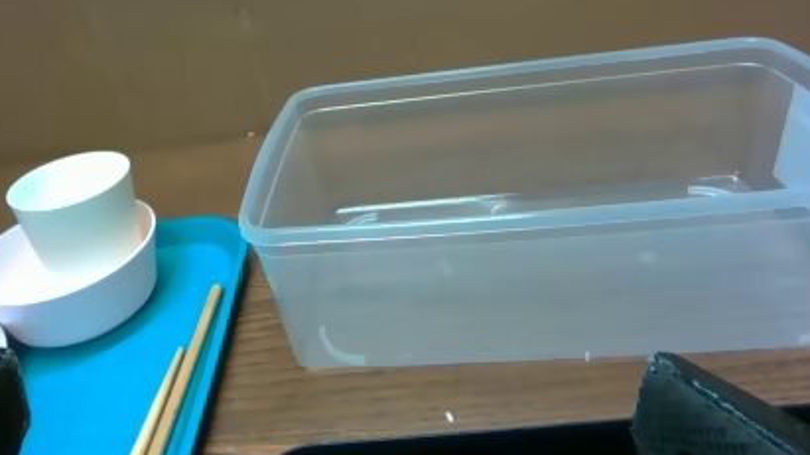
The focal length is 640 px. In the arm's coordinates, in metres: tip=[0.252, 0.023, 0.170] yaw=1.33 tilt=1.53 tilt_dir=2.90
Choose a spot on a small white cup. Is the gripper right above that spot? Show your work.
Small white cup: pixel (79, 211)
Where the gripper would land: below the picture
Offset right in the picture ≈ -0.165 m
Offset up in the picture ≈ 0.249 m
Picture right, in the arm's axes = (cos(yaw), sin(yaw)) = (cos(1.33), sin(1.33)) = (0.238, 0.971)
Picture up, in the arm's axes = (-sin(yaw), cos(yaw)) = (-0.971, 0.238)
Move = offset right × picture right + offset up × picture up = -0.165 × (0.238, 0.971) + 0.249 × (-0.971, 0.238) = (-0.281, -0.101) m
Goal = tip + move = (0.252, 0.023) + (-0.281, -0.101) = (-0.029, -0.078) m
Length of the move = √((-0.281)² + (-0.101)²) = 0.299 m
Lined up (within 0.02 m)? 0.299 ≥ 0.02, so no
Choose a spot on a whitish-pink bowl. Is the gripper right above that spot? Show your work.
Whitish-pink bowl: pixel (67, 298)
Where the gripper would land: below the picture
Offset right in the picture ≈ -0.173 m
Offset up in the picture ≈ 0.217 m
Picture right, in the arm's axes = (cos(yaw), sin(yaw)) = (cos(1.33), sin(1.33)) = (0.238, 0.971)
Picture up, in the arm's axes = (-sin(yaw), cos(yaw)) = (-0.971, 0.238)
Move = offset right × picture right + offset up × picture up = -0.173 × (0.238, 0.971) + 0.217 × (-0.971, 0.238) = (-0.252, -0.116) m
Goal = tip + move = (0.252, 0.023) + (-0.252, -0.116) = (0.000, -0.093) m
Length of the move = √((-0.252)² + (-0.116)²) = 0.277 m
Lined up (within 0.02 m)? 0.277 ≥ 0.02, so no
